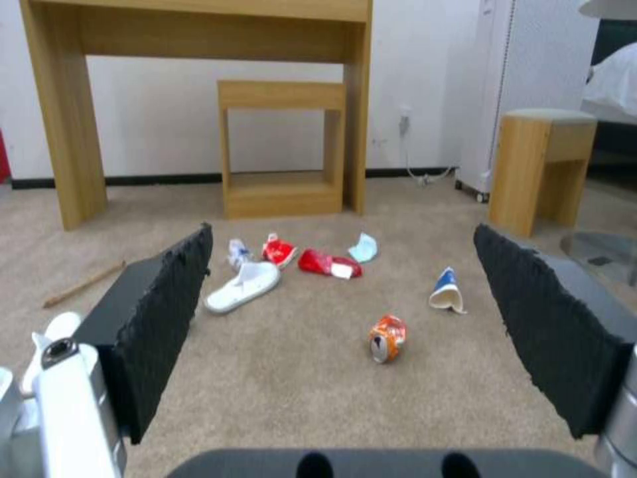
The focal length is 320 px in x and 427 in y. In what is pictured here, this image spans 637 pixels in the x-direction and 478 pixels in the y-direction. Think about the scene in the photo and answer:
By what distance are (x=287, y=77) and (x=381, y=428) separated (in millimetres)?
1736

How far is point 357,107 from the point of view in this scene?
1516mm

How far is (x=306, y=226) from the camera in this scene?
145.9 centimetres

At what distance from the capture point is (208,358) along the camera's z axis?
0.764 m

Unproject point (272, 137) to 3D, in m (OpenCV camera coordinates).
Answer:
(-0.301, -0.487, 2.027)

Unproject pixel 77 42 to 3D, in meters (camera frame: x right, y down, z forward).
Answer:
(-1.122, -0.680, 1.451)

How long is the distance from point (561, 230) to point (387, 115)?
1.133m

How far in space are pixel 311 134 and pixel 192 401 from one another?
1.621 metres

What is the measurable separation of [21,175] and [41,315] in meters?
1.375

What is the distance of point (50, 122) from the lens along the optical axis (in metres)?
1.246

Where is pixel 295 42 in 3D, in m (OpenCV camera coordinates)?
(-0.126, -0.775, 1.661)

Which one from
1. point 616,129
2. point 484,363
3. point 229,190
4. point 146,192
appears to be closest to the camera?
point 484,363

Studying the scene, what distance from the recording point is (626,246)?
132.8cm

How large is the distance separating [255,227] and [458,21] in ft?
5.670

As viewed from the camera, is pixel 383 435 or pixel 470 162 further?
pixel 470 162

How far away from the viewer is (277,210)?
1.537 m

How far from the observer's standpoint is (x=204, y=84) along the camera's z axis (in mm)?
1900

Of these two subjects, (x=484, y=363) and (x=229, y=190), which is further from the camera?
(x=229, y=190)

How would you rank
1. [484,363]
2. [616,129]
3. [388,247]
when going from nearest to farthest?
1. [484,363]
2. [388,247]
3. [616,129]

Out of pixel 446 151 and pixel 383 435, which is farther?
pixel 446 151

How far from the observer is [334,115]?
1.611m

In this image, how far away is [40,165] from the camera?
5.926 ft

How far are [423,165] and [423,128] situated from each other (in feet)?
0.649
